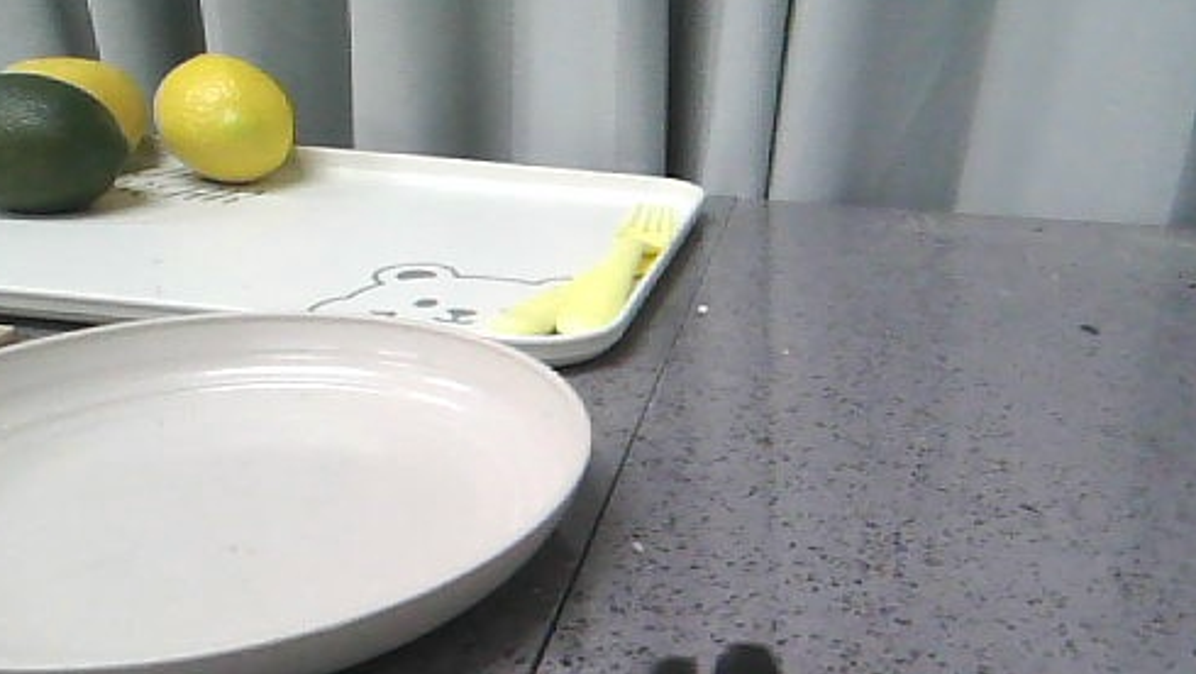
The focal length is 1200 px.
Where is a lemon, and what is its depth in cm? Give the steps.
Position in the image: (225, 118)
Edges: (186, 162), (264, 74)
Span in the image = sqrt((264 - 186)^2 + (162 - 74)^2) = 118 px
Actual span: about 6.1 cm
Depth = focal length * actual span / span in the image = 1200 * 6.1 / 118 = 62.0 cm
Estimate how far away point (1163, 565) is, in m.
0.328
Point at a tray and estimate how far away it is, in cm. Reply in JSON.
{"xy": [435, 240], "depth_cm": 57.7}
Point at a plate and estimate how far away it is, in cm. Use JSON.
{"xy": [191, 509], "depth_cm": 33.0}
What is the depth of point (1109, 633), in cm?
29.5
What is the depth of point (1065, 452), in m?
0.393
